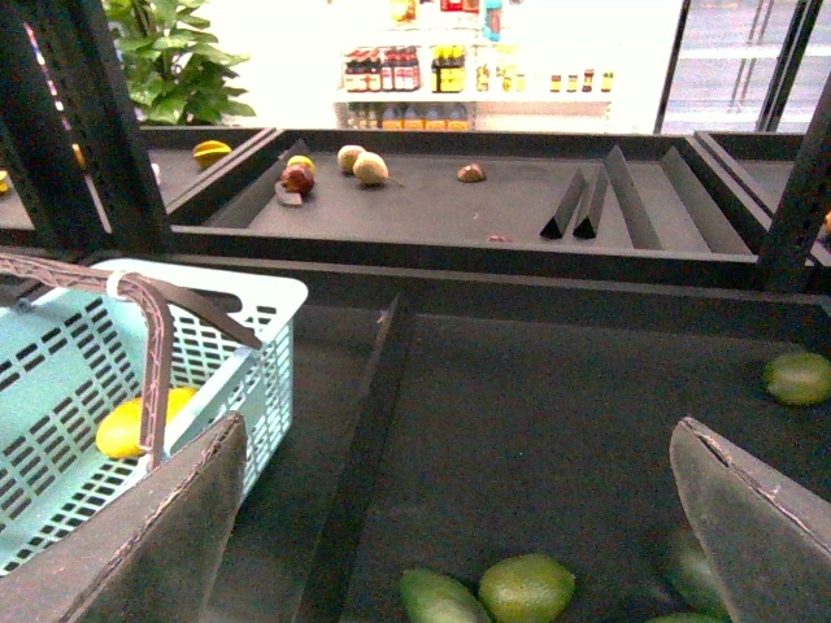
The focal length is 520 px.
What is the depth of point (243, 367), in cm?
45.8
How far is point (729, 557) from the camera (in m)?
0.08
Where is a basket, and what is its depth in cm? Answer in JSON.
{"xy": [70, 349], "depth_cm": 57.8}
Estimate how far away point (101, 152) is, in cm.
83.0
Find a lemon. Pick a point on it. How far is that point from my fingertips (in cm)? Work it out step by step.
Where the fingertips would meet: at (456, 433), depth: about 10.0 cm
Lemon: at (526, 589), depth: about 42.6 cm
Ahead = object depth - fingertip depth = 42.6 - 10.0 = 32.6 cm
Right of the fingertips: about 8.4 cm
Down from the fingertips: about 20.3 cm
Straight-line distance = sqrt(ahead^2 + right^2 + down^2) = sqrt(32.6^2 + 8.4^2 + 20.3^2) = 39.3 cm
